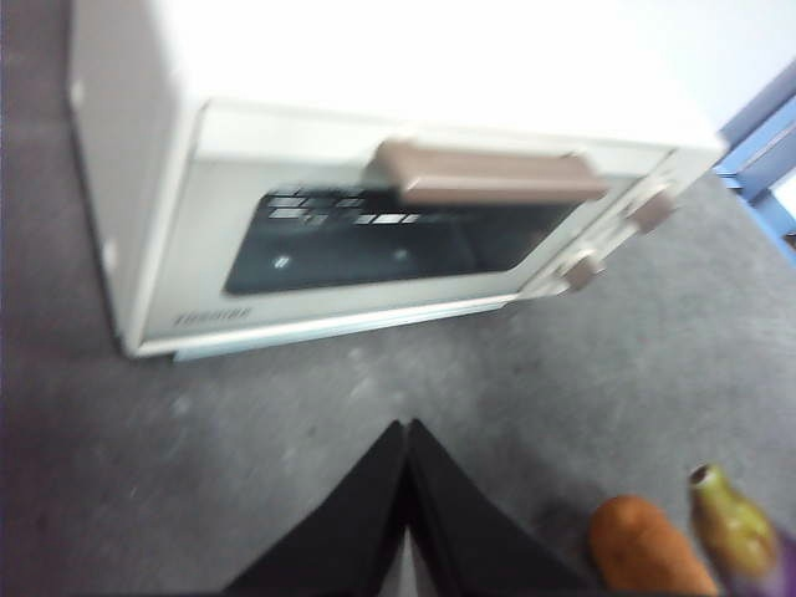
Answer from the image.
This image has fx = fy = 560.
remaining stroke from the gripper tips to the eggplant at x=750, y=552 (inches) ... 5.0
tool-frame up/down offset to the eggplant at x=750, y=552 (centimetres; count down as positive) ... 15.7
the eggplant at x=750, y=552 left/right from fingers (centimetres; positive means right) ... 17.8
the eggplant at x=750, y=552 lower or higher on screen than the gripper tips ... lower
